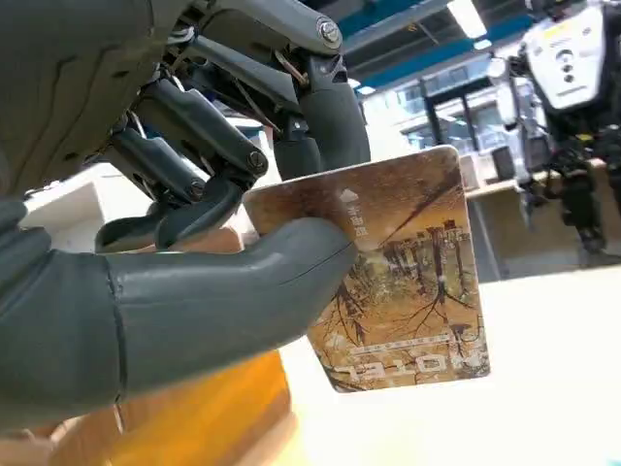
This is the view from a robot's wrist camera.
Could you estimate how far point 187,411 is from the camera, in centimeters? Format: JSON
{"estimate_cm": 26}

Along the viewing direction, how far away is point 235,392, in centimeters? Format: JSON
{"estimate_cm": 30}

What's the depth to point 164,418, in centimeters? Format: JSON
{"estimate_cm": 25}

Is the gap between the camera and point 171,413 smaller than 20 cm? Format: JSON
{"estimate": false}

